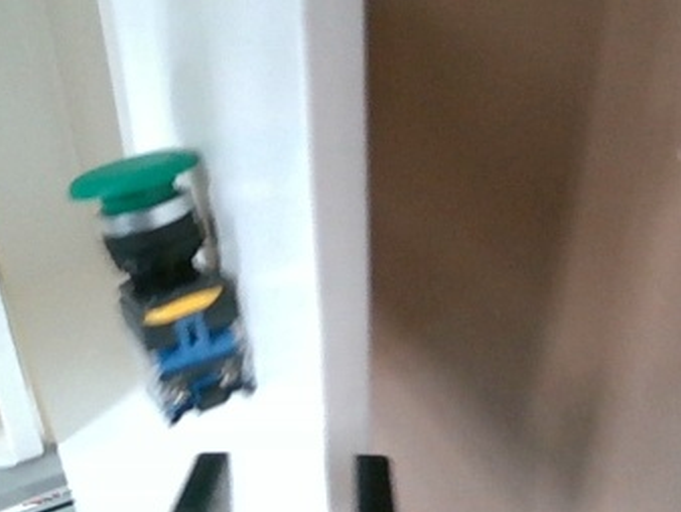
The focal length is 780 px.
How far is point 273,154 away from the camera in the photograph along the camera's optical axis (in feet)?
0.598

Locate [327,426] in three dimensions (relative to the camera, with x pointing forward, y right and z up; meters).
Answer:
(0.172, -0.003, -0.037)

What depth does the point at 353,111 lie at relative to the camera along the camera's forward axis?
0.502 ft

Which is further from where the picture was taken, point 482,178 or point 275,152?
point 482,178

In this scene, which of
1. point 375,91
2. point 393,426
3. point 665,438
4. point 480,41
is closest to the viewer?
point 665,438

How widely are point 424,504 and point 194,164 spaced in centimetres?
19.4

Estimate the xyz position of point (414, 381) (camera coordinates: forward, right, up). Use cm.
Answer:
(33.0, 3.1, -5.3)

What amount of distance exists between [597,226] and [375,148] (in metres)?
0.120

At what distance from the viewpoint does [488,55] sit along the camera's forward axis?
0.758 feet

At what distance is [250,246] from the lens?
0.699ft

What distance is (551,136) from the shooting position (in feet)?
0.706

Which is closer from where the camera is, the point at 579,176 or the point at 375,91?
the point at 579,176

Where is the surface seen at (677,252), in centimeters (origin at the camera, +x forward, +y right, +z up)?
(18.6, 8.0, 0.1)

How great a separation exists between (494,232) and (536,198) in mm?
26

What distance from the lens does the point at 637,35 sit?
18.0 centimetres

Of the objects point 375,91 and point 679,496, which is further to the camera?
point 375,91

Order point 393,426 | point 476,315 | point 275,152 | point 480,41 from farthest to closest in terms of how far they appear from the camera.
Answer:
point 393,426, point 476,315, point 480,41, point 275,152

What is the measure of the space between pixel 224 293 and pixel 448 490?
0.148 m

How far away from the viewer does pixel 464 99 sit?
0.247 meters

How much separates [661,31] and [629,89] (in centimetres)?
1.7

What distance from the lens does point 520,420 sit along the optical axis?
0.868ft

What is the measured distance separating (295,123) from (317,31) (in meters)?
0.024

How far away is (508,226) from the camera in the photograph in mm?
243
